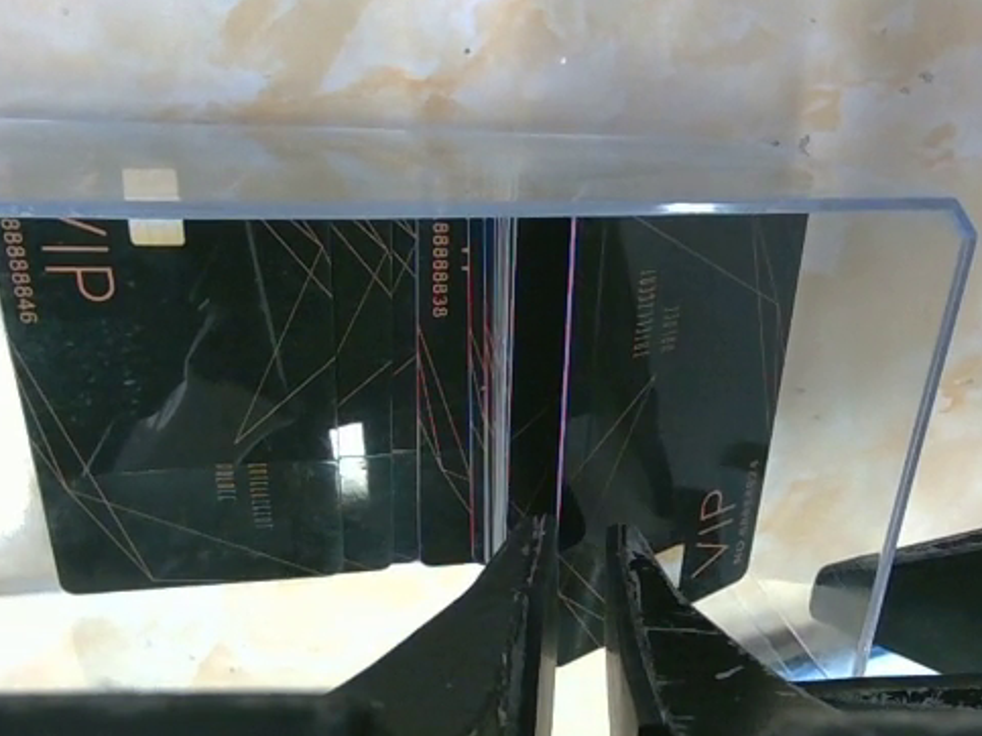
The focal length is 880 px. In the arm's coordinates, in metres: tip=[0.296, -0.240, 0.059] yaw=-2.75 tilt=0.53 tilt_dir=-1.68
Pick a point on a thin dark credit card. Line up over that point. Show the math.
Thin dark credit card: pixel (171, 340)
Where the gripper would land: (577, 547)
Gap right in the picture ≈ -0.063 m
Gap up in the picture ≈ 0.030 m
Picture right, in the arm's axes = (cos(yaw), sin(yaw)) = (cos(-2.75), sin(-2.75)) = (-0.924, -0.382)
Picture up, in the arm's axes = (-sin(yaw), cos(yaw)) = (0.382, -0.924)
Move = gap right * picture right + gap up * picture up = -0.063 * (-0.924, -0.382) + 0.030 * (0.382, -0.924) = (0.070, -0.004) m
Goal = tip + move = (0.296, -0.240) + (0.070, -0.004) = (0.366, -0.244) m
Distance to move = sqrt(0.070^2 + (-0.004)^2) = 0.070 m
Lined up before the move (within 0.02 m)? 0.070 >= 0.02, so no
